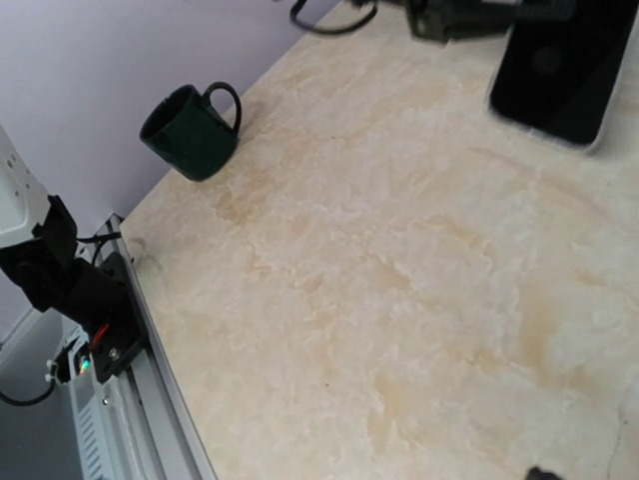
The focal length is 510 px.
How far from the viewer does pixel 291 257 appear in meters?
0.421

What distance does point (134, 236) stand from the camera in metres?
0.635

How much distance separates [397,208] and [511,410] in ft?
0.590

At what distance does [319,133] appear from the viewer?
51.0 centimetres

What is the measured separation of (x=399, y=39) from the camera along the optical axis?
532 millimetres

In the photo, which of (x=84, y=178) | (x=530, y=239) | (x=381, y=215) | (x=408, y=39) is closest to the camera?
(x=530, y=239)

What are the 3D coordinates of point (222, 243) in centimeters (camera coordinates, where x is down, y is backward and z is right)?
(0.3, -49.7, -9.1)

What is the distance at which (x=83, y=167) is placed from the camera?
2.255 ft

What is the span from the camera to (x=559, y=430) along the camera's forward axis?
22.3cm

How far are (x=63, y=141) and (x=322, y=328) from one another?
509 mm

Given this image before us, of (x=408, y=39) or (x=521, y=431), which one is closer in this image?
(x=521, y=431)

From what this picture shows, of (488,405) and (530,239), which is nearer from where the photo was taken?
(488,405)

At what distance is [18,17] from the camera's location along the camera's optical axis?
565 mm

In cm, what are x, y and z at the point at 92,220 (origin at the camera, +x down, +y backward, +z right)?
(-3.0, -72.5, -33.2)

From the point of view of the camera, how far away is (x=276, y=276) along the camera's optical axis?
1.371 ft

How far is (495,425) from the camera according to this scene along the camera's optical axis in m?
0.244

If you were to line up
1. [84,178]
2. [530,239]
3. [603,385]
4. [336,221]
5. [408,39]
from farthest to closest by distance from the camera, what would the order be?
[84,178]
[408,39]
[336,221]
[530,239]
[603,385]

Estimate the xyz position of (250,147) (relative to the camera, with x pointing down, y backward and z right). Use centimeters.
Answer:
(-10.7, -58.3, -7.5)

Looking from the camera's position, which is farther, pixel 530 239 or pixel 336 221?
pixel 336 221

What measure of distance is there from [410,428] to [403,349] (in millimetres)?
51

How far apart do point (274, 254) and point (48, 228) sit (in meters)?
0.220

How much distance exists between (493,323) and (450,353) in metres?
0.030

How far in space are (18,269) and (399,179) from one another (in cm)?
35.4
